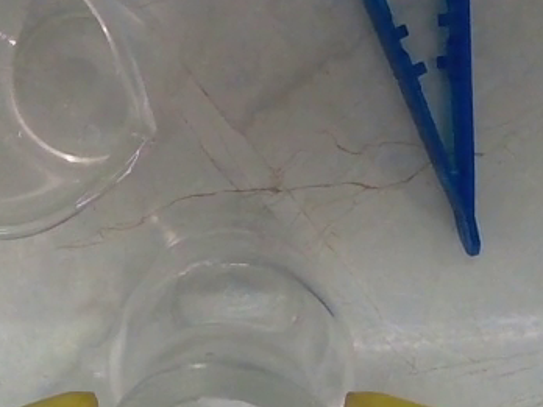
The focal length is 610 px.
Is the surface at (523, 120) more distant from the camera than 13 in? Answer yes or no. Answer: no
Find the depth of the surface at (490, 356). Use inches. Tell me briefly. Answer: The distance between the lens and the surface at (490, 356) is 6.5 in.
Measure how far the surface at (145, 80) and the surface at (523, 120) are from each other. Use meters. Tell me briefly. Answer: Measured in 3D, the distance from the surface at (145, 80) to the surface at (523, 120) is 0.093 m.
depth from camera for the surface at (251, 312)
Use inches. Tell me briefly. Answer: Along the camera's viewing axis, the surface at (251, 312) is 6.3 in out.
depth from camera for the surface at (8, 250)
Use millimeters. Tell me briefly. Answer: In camera coordinates, the surface at (8, 250) has a depth of 156 mm.
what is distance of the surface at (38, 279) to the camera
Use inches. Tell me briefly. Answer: In this image, the depth of the surface at (38, 279) is roughly 6.2 in.
